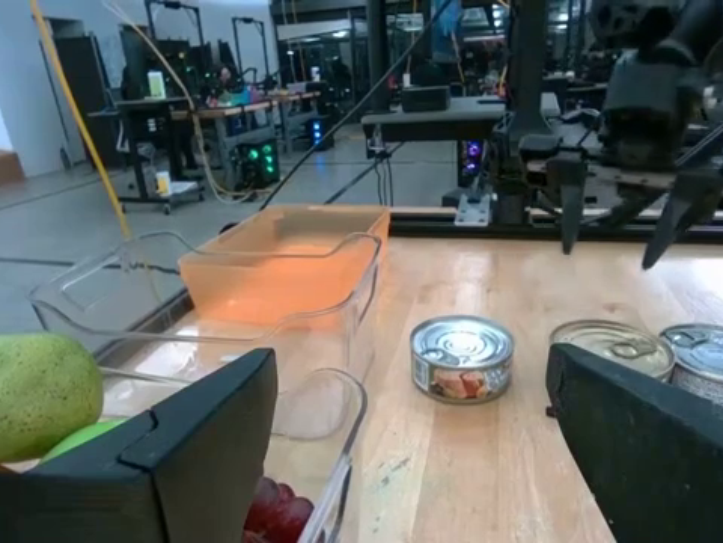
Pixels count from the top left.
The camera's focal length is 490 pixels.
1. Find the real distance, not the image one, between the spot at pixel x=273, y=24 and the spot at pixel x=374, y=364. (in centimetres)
approximately 538 cm
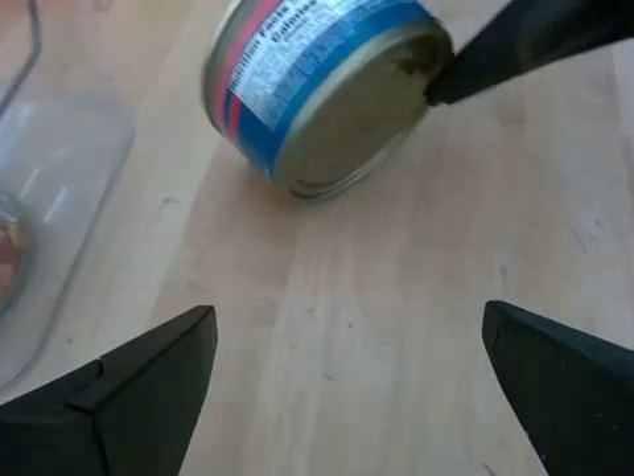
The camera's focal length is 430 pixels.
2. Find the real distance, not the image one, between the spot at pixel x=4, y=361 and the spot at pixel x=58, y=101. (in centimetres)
approximately 13 cm
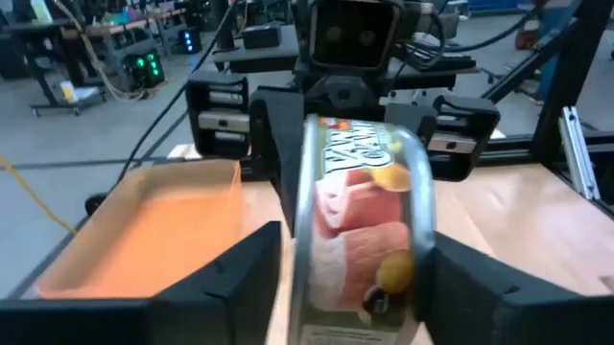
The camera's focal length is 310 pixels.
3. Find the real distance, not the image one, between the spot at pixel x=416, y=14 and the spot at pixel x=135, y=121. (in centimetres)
approximately 363 cm
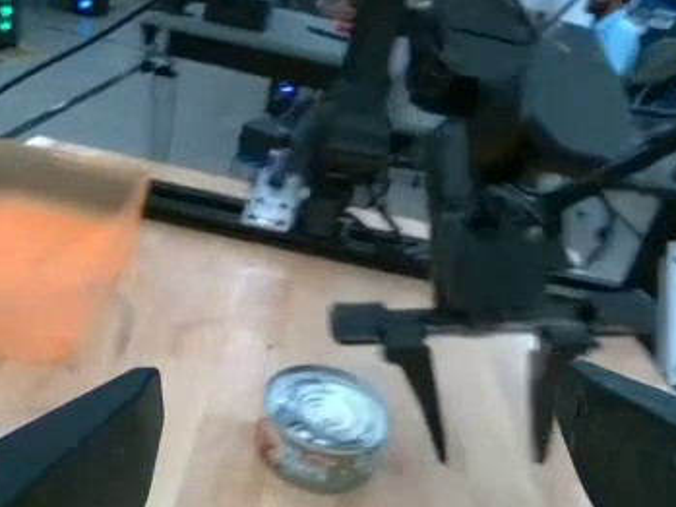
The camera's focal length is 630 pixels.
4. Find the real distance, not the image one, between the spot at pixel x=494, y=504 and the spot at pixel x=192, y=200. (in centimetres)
approximately 45 cm
